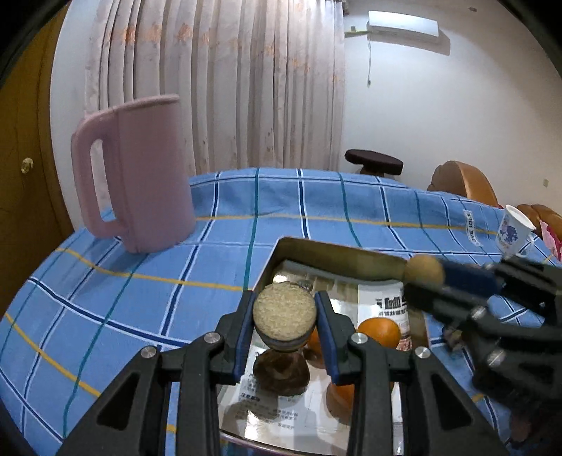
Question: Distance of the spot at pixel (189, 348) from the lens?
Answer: 0.07 metres

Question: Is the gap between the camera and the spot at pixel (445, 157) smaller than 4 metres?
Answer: yes

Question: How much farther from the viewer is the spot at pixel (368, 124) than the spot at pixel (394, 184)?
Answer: 1.76 metres

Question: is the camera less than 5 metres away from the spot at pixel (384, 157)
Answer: yes

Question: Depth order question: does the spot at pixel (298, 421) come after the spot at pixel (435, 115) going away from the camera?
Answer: no

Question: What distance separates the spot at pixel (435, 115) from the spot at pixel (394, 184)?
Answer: 2.39 metres

